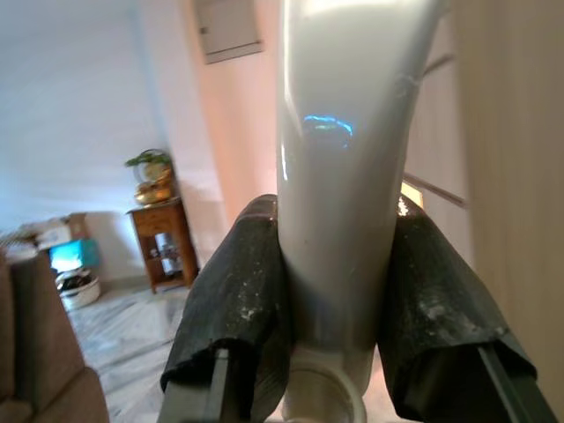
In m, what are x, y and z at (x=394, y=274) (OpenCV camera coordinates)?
(0.019, 0.012, 0.062)

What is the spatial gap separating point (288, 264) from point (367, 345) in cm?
2.3

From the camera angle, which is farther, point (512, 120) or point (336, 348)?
point (512, 120)

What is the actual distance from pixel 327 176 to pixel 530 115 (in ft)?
3.053

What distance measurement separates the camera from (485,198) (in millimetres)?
823

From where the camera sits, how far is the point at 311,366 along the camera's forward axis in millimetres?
69

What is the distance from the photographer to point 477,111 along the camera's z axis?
0.803 m

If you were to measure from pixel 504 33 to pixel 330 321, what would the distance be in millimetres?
943

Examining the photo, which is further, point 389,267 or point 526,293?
point 526,293

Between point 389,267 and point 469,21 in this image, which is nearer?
point 389,267

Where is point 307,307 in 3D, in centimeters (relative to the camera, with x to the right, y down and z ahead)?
(0.5, 1.8, 6.5)

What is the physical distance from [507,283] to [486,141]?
344mm

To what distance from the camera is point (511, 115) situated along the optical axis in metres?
0.794

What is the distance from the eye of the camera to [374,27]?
0.055 m

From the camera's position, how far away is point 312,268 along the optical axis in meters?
0.061

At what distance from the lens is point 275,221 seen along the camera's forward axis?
2.65 inches

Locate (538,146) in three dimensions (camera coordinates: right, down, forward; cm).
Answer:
(56.8, -13.3, 79.4)

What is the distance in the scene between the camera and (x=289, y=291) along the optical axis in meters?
0.065

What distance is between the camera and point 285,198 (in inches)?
2.40

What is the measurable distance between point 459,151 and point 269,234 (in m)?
0.951

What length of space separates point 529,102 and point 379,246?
0.927 m
